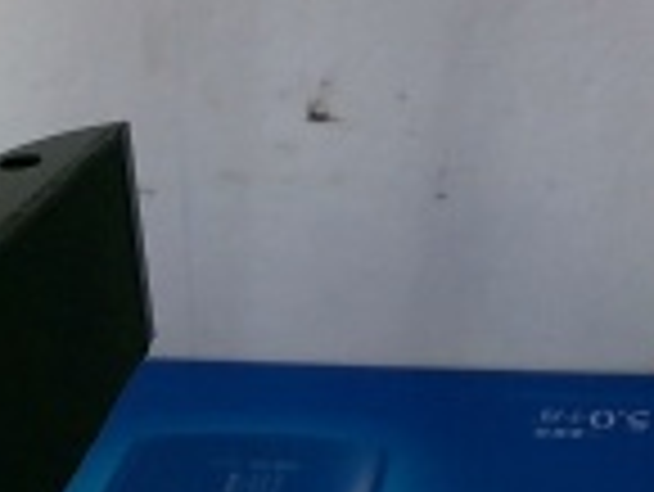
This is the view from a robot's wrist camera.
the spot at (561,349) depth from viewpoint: 307 mm
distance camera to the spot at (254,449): 272 mm
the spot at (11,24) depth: 296 mm
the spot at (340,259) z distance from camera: 306 mm
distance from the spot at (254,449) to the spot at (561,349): 101 mm
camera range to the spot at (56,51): 297 mm
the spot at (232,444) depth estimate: 274 mm
